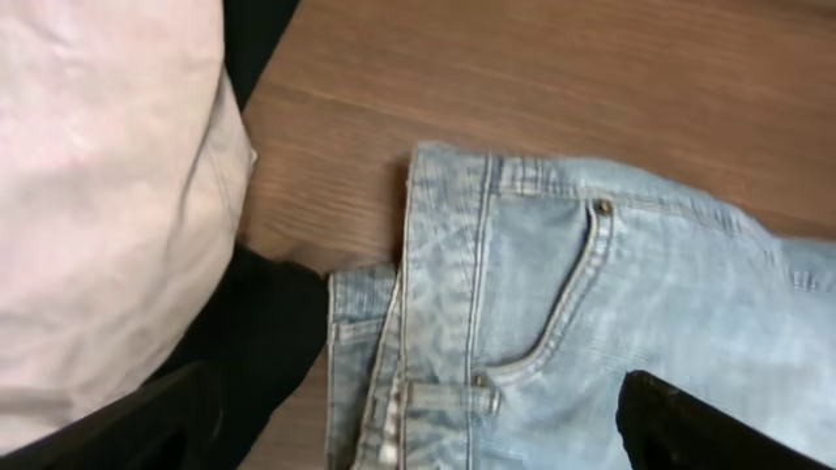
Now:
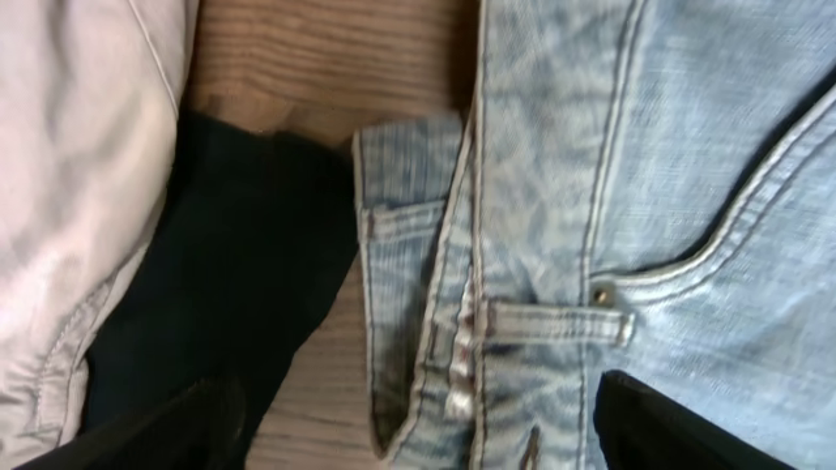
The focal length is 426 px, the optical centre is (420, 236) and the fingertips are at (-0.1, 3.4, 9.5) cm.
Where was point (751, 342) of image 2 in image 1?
[566, 411]
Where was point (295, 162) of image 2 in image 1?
[294, 281]
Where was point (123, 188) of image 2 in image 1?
[192, 286]
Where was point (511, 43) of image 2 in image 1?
[420, 236]
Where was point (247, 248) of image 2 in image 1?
[255, 334]
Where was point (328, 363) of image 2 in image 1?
[296, 424]
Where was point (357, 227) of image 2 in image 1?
[327, 332]
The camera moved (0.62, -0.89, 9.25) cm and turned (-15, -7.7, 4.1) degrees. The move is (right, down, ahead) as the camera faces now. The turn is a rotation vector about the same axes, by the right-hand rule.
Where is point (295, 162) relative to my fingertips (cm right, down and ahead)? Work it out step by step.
In image 1: (294, 281)
Lens distortion: small
With the camera's turn undone = (294, 281) rotated by (15, 7.7, -4.1) degrees = (354, 176)
Shift in x = 354 − 295 = 59 px
Pixels from centre = 354 − 420 = -66 px
Depth = (focal length × move right − pixels from centre × move ahead) ÷ shift = (426 × 0.62 − (-66) × 9.25) ÷ 59 = (264.12 − (-610.5)) ÷ 59 = 874.62 ÷ 59 = 14.8 cm
Right of the camera = (x − centre x) × depth ÷ focal length = (295 − 420) × 14.8 ÷ 426 = -4.3 cm
Down from the camera = (y − centre y) × depth ÷ focal length = (162 − 236) × 14.8 ÷ 426 = -2.6 cm
From the fingertips = (right, down, depth) − fingertips = (-4.3, -2.6, 14.8) − (-0.1, 3.4, 9.5) = (-4.2, -6.0, 5.3) cm
Would the fingertips close on that exact spot? no
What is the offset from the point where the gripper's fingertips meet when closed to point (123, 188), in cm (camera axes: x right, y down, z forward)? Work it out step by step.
In image 1: (192, 286)
Lens distortion: small
With the camera's turn undone = (192, 286) rotated by (15, 7.7, -4.1) degrees = (261, 187)
Shift in x = 261 − 123 = 138 px
Pixels from centre = 261 − 420 = -159 px
Depth = (focal length × move right − pixels from centre × move ahead) ÷ shift = (426 × 0.62 − (-159) × 9.25) ÷ 138 = (264.12 − (-1470.75)) ÷ 138 = 1734.87 ÷ 138 = 12.6 cm
Right of the camera = (x − centre x) × depth ÷ focal length = (123 − 420) × 12.6 ÷ 426 = -8.8 cm
Down from the camera = (y − centre y) × depth ÷ focal length = (188 − 236) × 12.6 ÷ 426 = -1.4 cm
From the fingertips = (right, down, depth) − fingertips = (-8.8, -1.4, 12.6) − (-0.1, 3.4, 9.5) = (-8.7, -4.8, 3.1) cm
Would the fingertips close on that exact spot? no
